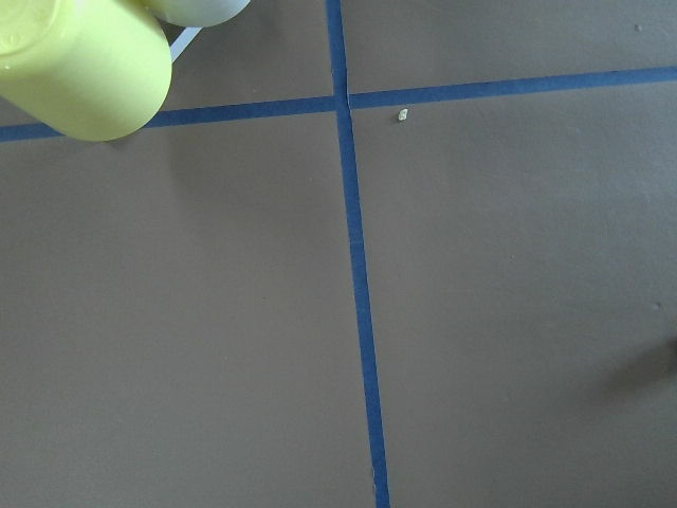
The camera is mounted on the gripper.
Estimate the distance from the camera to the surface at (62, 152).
~31.8 cm
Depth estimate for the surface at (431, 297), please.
~33.6 cm
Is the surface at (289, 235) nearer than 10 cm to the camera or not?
nope
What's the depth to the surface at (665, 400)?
~34.9 cm
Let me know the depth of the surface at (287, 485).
~33.8 cm
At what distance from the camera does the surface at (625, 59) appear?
~33.3 cm
